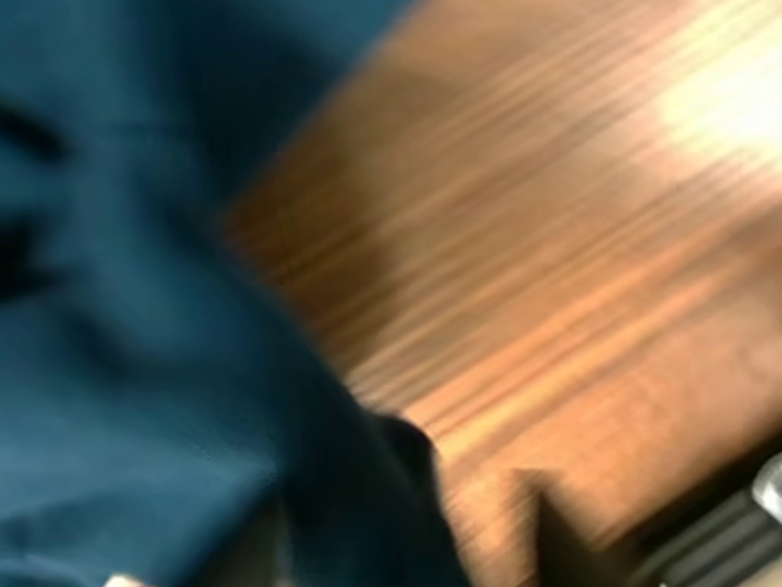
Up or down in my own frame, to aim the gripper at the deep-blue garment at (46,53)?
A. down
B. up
B

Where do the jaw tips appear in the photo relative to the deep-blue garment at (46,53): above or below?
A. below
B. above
A

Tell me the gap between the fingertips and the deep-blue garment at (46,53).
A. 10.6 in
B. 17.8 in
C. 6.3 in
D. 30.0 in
C

